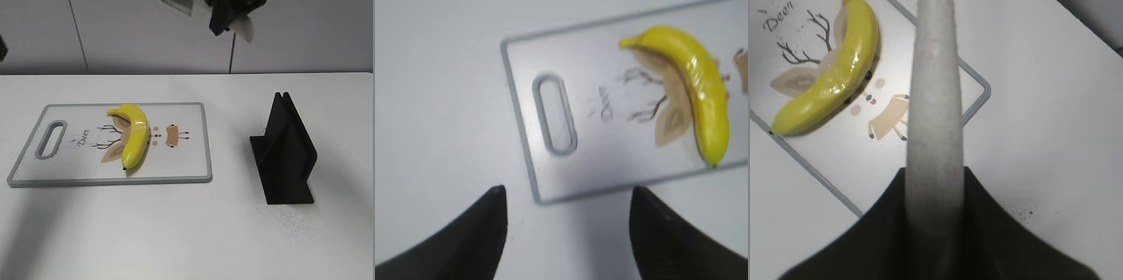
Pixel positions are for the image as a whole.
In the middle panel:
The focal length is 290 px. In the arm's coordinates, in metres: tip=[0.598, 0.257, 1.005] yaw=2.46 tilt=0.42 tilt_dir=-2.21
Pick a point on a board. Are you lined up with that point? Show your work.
Board: pixel (550, 187)
Where the gripper would land: (569, 170)
Error right in the image ≈ -0.023 m
Error up in the image ≈ -0.021 m
Image right, in the arm's axes = (cos(yaw), sin(yaw)) = (cos(2.46), sin(2.46)) = (-0.777, 0.630)
Image up, in the arm's axes = (-sin(yaw), cos(yaw)) = (-0.630, -0.777)
Move = error right × image right + error up × image up = -0.023 × (-0.777, 0.630) + (-0.021) × (-0.630, -0.777) = (0.031, 0.002) m
New position = tip + move = (0.598, 0.257) + (0.031, 0.002) = (0.629, 0.259) m
Distance to move = √(0.031² + 0.002²) = 0.031 m
Lined up (within 0.02 m)? 0.031 ≥ 0.02, so no
